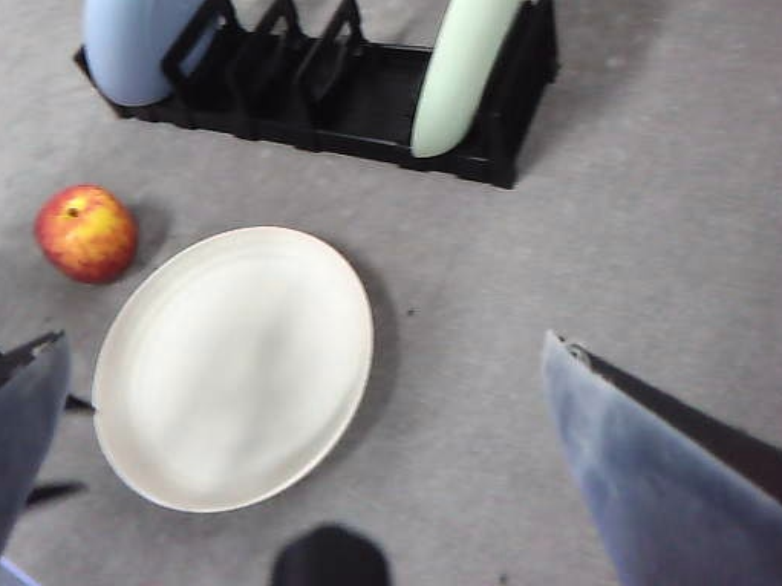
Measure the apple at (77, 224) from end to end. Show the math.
Actual span ≈ 8.0 cm
Opposite edges: (51, 198), (123, 270)
Span in pixels = √((123 − 51)² + (270 − 198)²) = 102 px
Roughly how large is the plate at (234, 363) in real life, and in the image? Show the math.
Actual span ≈ 19.9 cm
Opposite edges: (123, 480), (344, 259)
Span in pixels = √((344 − 123)² + (480 − 259)²) = 313 px
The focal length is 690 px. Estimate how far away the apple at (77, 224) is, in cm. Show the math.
Distance = focal length × actual span ÷ span in pixels = 690 × 8.0 ÷ 102 = 54.1 cm
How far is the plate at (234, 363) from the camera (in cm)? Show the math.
Distance = focal length × actual span ÷ span in pixels = 690 × 19.9 ÷ 313 = 43.9 cm
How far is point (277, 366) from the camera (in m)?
0.471
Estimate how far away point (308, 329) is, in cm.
47.6
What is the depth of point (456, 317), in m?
0.451
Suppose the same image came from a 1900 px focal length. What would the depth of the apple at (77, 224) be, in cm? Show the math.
Distance = focal length × actual span ÷ span in pixels = 1900 × 8.0 ÷ 102 = 149.0 cm
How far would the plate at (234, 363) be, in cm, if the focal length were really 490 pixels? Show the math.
Distance = focal length × actual span ÷ span in pixels = 490 × 19.9 ÷ 313 = 31.2 cm
